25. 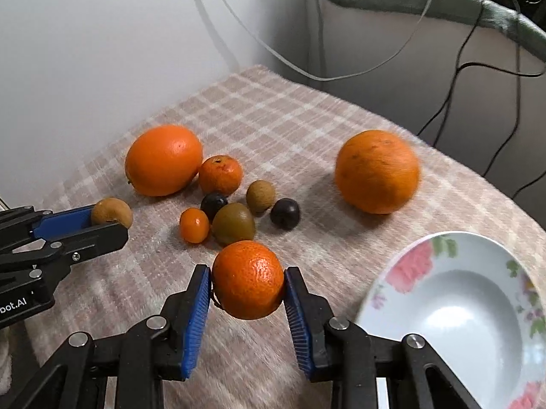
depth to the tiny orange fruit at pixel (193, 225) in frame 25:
19.4 cm
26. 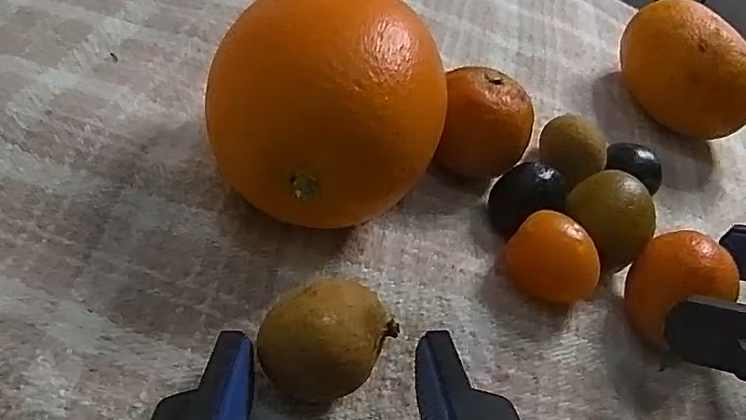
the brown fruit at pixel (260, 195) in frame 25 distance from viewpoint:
20.9 cm
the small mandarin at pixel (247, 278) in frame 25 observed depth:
10.3 cm
